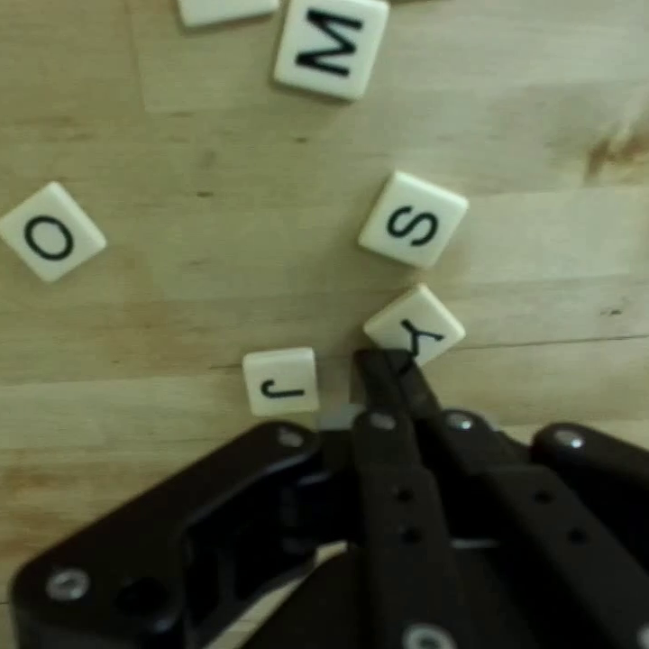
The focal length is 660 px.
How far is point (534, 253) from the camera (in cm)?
15.9
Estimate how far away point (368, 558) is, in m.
0.08
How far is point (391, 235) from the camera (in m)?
0.15
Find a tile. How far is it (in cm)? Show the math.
Pixel: (332, 32)
Edge pixels: (283, 30), (377, 53)
Span in the image = sqrt((377 - 283)^2 + (53 - 30)^2) = 97 px
True span ≈ 1.9 cm
Depth = focal length * true span / span in the image = 660 * 1.9 / 97 = 12.9 cm
